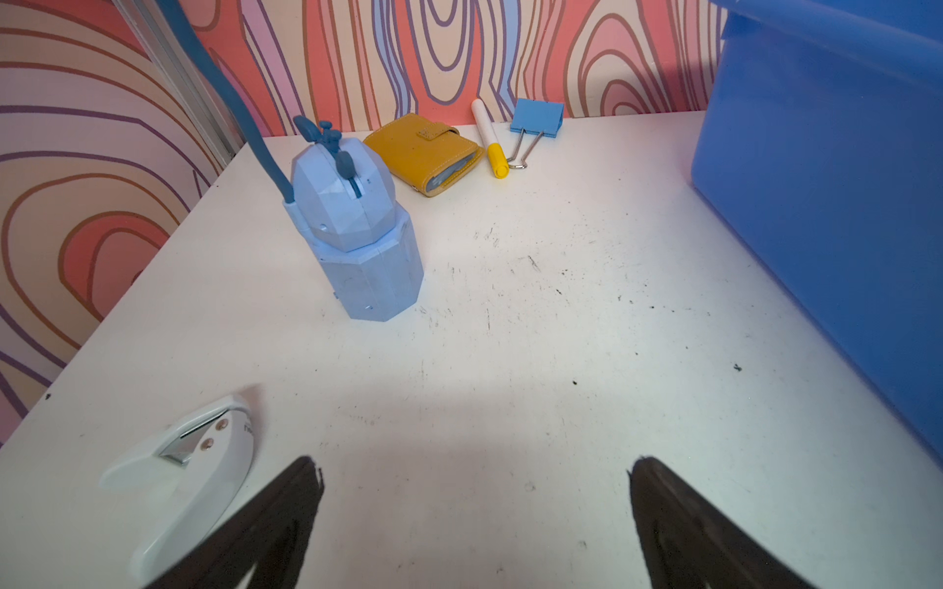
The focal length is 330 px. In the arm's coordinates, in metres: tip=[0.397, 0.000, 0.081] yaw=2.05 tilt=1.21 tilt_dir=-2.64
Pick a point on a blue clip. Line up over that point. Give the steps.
Blue clip: at (536, 119)
Going straight down, the gripper lands at: (482, 523)
Offset right in the picture ~ 0.064 m
Offset up in the picture ~ 0.334 m
Picture right, in the arm's axes = (cos(yaw), sin(yaw)) = (cos(2.05), sin(2.05)) = (-0.461, 0.887)
Picture up, in the arm's axes = (-sin(yaw), cos(yaw)) = (-0.887, -0.461)
Move = offset right * picture right + offset up * picture up = 0.064 * (-0.461, 0.887) + 0.334 * (-0.887, -0.461) = (-0.326, -0.097) m
Target = tip + move = (0.397, 0.000) + (-0.326, -0.097) = (0.071, -0.097) m
Length of the move = sqrt((-0.326)**2 + (-0.097)**2) = 0.340 m
Lined up to begin with (within 0.02 m)? 0.340 >= 0.02, so no
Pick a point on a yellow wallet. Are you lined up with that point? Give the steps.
Yellow wallet: at (424, 152)
Going straight down, the gripper lands at: (482, 523)
Offset right in the picture ~ -0.048 m
Offset up in the picture ~ 0.267 m
Picture right, in the arm's axes = (cos(yaw), sin(yaw)) = (cos(2.05), sin(2.05)) = (-0.461, 0.887)
Picture up, in the arm's axes = (-sin(yaw), cos(yaw)) = (-0.887, -0.461)
Move = offset right * picture right + offset up * picture up = -0.048 * (-0.461, 0.887) + 0.267 * (-0.887, -0.461) = (-0.215, -0.166) m
Target = tip + move = (0.397, 0.000) + (-0.215, -0.166) = (0.182, -0.166) m
Length of the move = sqrt((-0.215)**2 + (-0.166)**2) = 0.272 m
Lined up (within 0.02 m)? 0.272 >= 0.02, so no
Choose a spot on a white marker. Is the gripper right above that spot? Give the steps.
White marker: at (487, 138)
Going straight down, the gripper lands at: (482, 523)
Offset right in the picture ~ 0.012 m
Offset up in the picture ~ 0.303 m
Picture right, in the arm's axes = (cos(yaw), sin(yaw)) = (cos(2.05), sin(2.05)) = (-0.461, 0.887)
Picture up, in the arm's axes = (-sin(yaw), cos(yaw)) = (-0.887, -0.461)
Move = offset right * picture right + offset up * picture up = 0.012 * (-0.461, 0.887) + 0.303 * (-0.887, -0.461) = (-0.274, -0.129) m
Target = tip + move = (0.397, 0.000) + (-0.274, -0.129) = (0.123, -0.129) m
Length of the move = sqrt((-0.274)**2 + (-0.129)**2) = 0.303 m
Lined up (within 0.02 m)? 0.303 >= 0.02, so no
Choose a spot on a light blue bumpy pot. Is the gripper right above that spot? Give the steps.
Light blue bumpy pot: at (357, 239)
Going straight down, the gripper lands at: (482, 523)
Offset right in the picture ~ -0.061 m
Offset up in the picture ~ 0.107 m
Picture right, in the arm's axes = (cos(yaw), sin(yaw)) = (cos(2.05), sin(2.05)) = (-0.461, 0.887)
Picture up, in the arm's axes = (-sin(yaw), cos(yaw)) = (-0.887, -0.461)
Move = offset right * picture right + offset up * picture up = -0.061 * (-0.461, 0.887) + 0.107 * (-0.887, -0.461) = (-0.067, -0.103) m
Target = tip + move = (0.397, 0.000) + (-0.067, -0.103) = (0.330, -0.103) m
Length of the move = sqrt((-0.067)**2 + (-0.103)**2) = 0.123 m
Lined up (within 0.02 m)? 0.123 >= 0.02, so no
